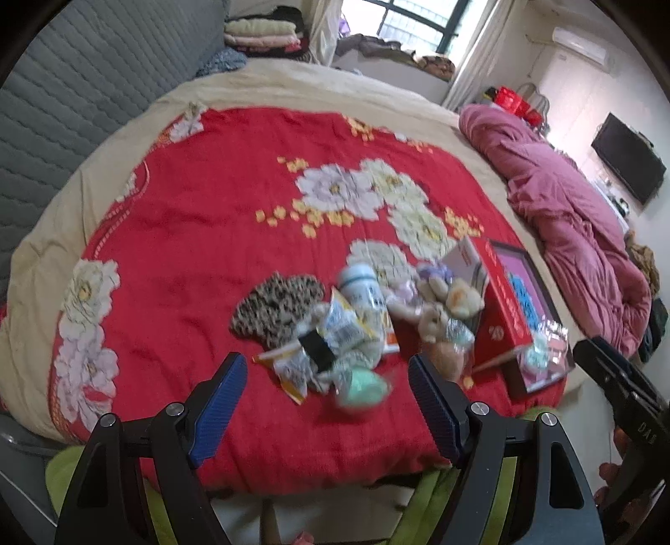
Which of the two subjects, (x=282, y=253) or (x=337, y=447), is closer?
(x=337, y=447)

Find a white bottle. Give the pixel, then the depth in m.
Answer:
[362,285], 0.288 m

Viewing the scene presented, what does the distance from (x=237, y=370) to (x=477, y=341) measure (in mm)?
303

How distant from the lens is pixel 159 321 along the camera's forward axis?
0.233 metres

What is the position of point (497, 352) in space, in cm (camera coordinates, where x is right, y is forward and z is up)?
(20.6, 26.4, -8.0)

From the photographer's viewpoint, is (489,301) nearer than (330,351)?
No

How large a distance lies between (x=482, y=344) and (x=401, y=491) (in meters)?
0.615

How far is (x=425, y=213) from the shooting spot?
0.479m

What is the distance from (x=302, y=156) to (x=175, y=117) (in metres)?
0.391

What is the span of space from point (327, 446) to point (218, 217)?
0.319m

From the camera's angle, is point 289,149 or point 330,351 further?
point 289,149

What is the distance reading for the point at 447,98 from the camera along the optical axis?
7.225 ft

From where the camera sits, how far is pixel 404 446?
225 mm

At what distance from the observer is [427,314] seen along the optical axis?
27.9 centimetres

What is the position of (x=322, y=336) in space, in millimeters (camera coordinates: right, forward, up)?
(-8, 236, -45)

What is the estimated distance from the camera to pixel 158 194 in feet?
1.091

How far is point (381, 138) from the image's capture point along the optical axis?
0.613 meters

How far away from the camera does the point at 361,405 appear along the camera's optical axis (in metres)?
0.215

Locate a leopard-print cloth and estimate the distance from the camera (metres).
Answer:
(277,310), 0.264 metres
